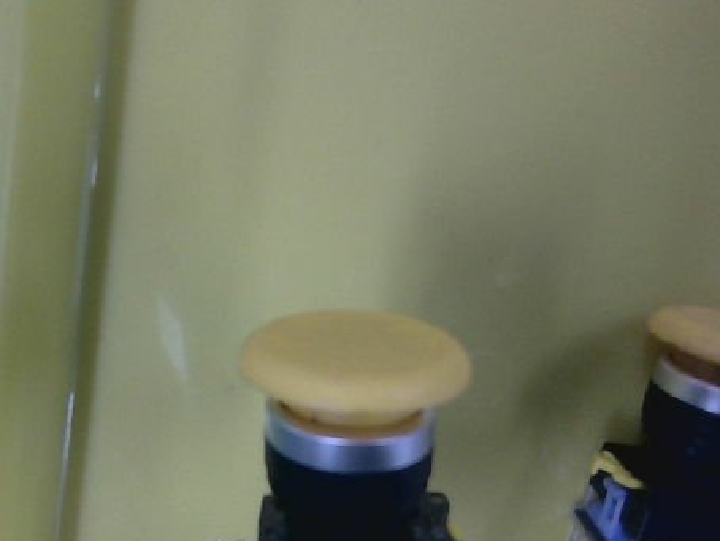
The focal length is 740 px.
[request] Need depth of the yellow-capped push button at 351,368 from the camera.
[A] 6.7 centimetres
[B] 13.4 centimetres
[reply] [B]
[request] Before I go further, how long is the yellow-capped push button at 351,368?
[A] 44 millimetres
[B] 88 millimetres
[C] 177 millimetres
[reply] [A]
